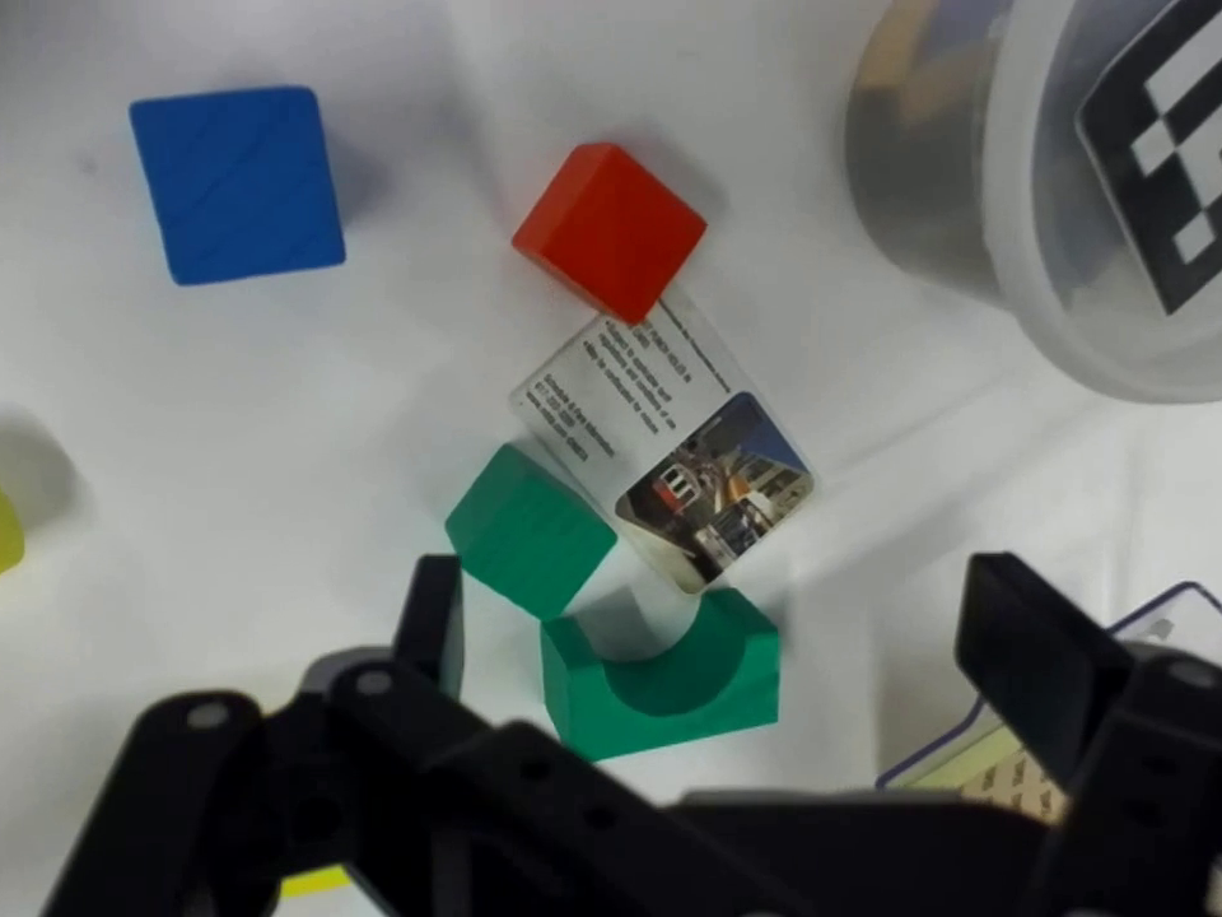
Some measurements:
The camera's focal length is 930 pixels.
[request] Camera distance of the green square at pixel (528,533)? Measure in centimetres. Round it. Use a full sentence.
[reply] Looking through the camera, the green square at pixel (528,533) is about 22 centimetres away.
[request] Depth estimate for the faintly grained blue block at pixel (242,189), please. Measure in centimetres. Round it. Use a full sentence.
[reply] The range from the camera to the faintly grained blue block at pixel (242,189) is 16 centimetres.
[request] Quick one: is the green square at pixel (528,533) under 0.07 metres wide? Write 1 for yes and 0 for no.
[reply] 1
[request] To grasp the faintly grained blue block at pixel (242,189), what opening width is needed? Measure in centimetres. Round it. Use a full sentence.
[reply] The span of the faintly grained blue block at pixel (242,189) from edge to edge is 3 centimetres.
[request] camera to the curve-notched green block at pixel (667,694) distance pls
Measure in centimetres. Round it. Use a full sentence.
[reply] The curve-notched green block at pixel (667,694) has a depth from the camera of 26 centimetres.
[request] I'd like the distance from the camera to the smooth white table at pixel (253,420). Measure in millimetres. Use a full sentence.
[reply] The smooth white table at pixel (253,420) lies at roughly 229 millimetres from the camera.
